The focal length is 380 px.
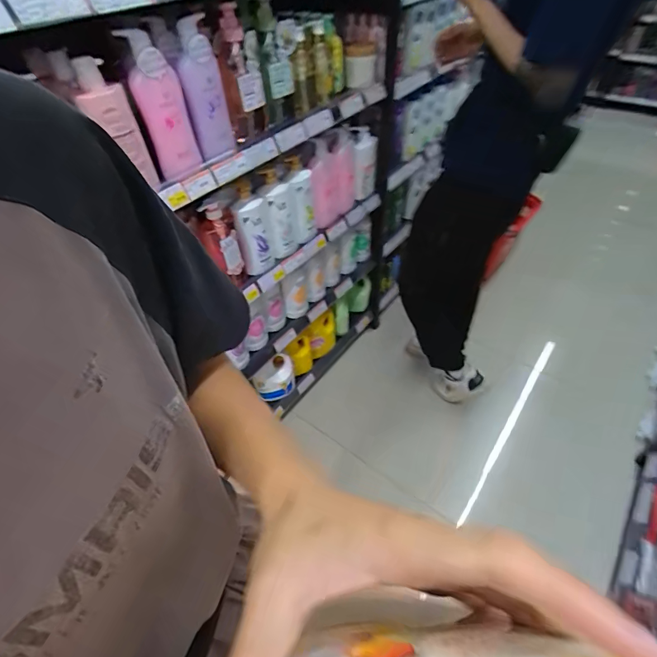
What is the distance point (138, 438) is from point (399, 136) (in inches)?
59.19

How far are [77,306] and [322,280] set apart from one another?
125.3cm

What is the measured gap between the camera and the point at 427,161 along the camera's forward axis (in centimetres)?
157.9

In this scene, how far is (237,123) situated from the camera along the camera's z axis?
0.85 meters

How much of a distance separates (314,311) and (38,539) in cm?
125.8

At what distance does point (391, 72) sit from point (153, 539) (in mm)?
1295

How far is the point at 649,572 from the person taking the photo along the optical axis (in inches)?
42.12

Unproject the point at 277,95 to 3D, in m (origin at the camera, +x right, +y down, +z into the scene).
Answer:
(-0.118, -0.543, 0.897)

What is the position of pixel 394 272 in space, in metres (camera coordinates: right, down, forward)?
(0.309, -0.262, 1.795)

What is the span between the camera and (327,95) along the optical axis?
3.402 ft

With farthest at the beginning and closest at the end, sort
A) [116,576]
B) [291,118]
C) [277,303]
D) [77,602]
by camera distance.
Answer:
1. [277,303]
2. [291,118]
3. [116,576]
4. [77,602]

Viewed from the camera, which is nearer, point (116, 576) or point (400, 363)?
point (116, 576)

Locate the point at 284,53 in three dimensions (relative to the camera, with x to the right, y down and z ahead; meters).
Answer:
(-0.090, -0.567, 0.792)

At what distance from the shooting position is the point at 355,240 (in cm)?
145.8

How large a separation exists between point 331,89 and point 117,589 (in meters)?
1.17

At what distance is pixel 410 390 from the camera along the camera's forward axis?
1.86 meters

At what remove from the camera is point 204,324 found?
288 millimetres

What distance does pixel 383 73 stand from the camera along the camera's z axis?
1.12m

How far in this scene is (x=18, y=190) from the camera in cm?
15.4

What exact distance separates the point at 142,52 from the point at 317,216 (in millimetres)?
653

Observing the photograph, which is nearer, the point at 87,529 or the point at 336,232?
the point at 87,529

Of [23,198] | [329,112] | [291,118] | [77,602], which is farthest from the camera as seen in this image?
[329,112]
